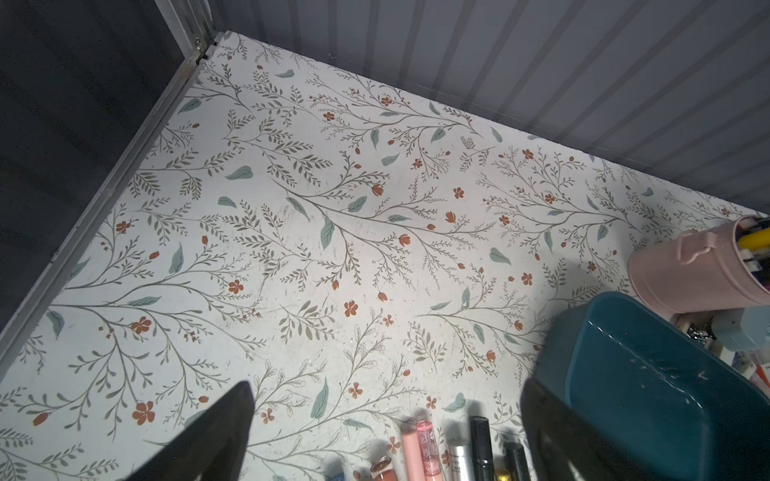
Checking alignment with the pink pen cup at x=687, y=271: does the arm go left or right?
Looks like right.
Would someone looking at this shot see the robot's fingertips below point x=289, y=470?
No.
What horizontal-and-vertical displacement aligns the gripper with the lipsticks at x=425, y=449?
Approximately 1.6 inches to the right and 8.1 inches down.
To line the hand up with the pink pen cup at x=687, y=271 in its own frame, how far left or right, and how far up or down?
To center the pink pen cup at x=687, y=271 on the tool axis, the gripper moves 14.3 inches to the right and 3.5 inches down.
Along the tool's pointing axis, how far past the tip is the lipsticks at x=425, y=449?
The lipsticks at x=425, y=449: 3.5 inches.
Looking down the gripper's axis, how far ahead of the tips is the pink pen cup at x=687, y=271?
8.3 inches ahead.
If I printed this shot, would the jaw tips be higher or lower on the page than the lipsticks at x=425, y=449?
The jaw tips are higher in the shot.
